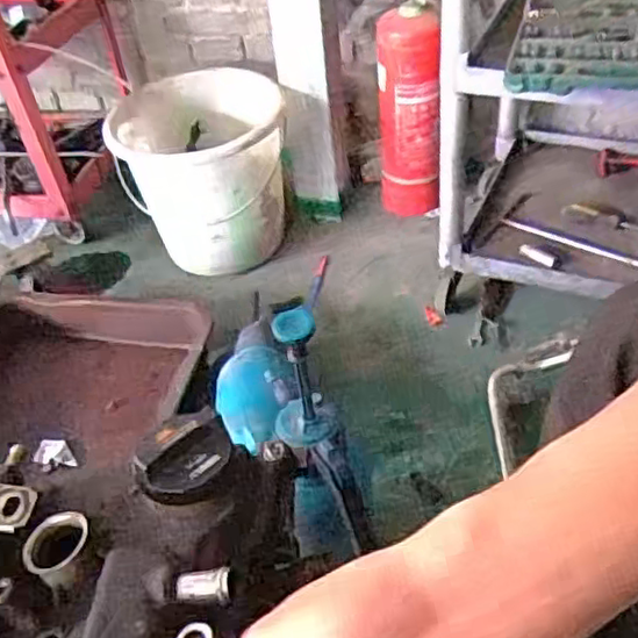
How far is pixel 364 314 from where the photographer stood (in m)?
1.366

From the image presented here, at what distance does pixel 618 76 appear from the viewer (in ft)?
3.116

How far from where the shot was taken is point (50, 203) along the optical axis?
1499mm

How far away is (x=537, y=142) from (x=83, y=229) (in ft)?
3.167

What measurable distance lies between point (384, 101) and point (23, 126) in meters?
0.686

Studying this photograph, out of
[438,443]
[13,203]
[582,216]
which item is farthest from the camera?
[13,203]

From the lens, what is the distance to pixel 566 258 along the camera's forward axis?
123.4cm

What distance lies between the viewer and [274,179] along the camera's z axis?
4.428ft

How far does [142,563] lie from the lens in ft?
1.125

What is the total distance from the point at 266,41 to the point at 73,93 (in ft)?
1.562

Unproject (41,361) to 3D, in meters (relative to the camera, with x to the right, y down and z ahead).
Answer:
(-0.473, 0.073, 1.252)

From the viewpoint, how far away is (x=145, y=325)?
1.308 meters

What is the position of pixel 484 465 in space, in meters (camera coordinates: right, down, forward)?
(0.242, 0.215, 1.081)

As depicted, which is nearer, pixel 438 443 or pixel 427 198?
pixel 438 443

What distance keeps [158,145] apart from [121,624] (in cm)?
129.1

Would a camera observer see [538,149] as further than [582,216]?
Yes

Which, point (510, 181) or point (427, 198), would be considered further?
point (427, 198)

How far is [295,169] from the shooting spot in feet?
5.008

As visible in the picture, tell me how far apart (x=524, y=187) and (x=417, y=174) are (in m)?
0.232

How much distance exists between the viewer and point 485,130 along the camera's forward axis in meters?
1.737

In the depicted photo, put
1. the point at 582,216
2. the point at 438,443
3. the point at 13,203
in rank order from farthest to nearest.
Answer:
1. the point at 13,203
2. the point at 582,216
3. the point at 438,443

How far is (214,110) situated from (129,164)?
0.305 m

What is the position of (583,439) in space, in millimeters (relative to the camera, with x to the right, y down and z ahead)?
(94, 43, 263)
